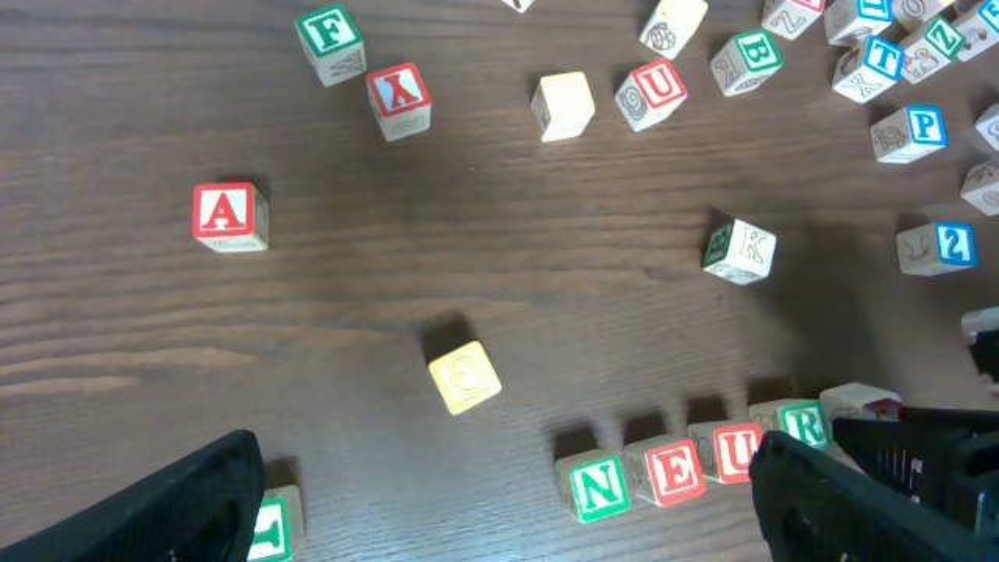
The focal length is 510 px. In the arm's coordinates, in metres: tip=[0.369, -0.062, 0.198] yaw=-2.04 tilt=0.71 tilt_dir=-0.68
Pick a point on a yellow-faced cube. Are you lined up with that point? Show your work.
Yellow-faced cube: at (465, 380)
Where the gripper would land if lowered vertically: (436, 423)
Offset right in the image ≈ 0.013 m
Offset up in the image ≈ 0.023 m
Image right, in the arm's axes = (cos(yaw), sin(yaw)) = (cos(-2.04), sin(-2.04)) = (-0.452, -0.892)
Image up, in the arm's axes = (-sin(yaw), cos(yaw)) = (0.892, -0.452)
Move = offset right * image right + offset up * image up = 0.013 * (-0.452, -0.892) + 0.023 * (0.892, -0.452) = (0.015, -0.022) m
Goal = tip + move = (0.369, -0.062) + (0.015, -0.022) = (0.384, -0.084) m
Length of the move = sqrt(0.015^2 + (-0.022)^2) = 0.027 m
Lined up (within 0.02 m)? 0.027 >= 0.02, so no
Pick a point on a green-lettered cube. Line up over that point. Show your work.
Green-lettered cube: at (331, 38)
Where the gripper would land if lowered vertically: (436, 423)
Offset right in the image ≈ -0.072 m
Offset up in the image ≈ 0.219 m
Image right, in the arm's axes = (cos(yaw), sin(yaw)) = (cos(-2.04), sin(-2.04)) = (-0.452, -0.892)
Image up, in the arm's axes = (-sin(yaw), cos(yaw)) = (0.892, -0.452)
Move = offset right * image right + offset up * image up = -0.072 * (-0.452, -0.892) + 0.219 * (0.892, -0.452) = (0.228, -0.035) m
Goal = tip + move = (0.369, -0.062) + (0.228, -0.035) = (0.597, -0.097) m
Length of the move = sqrt(0.228^2 + (-0.035)^2) = 0.231 m
Lined up to begin with (within 0.02 m)? 0.231 >= 0.02, so no
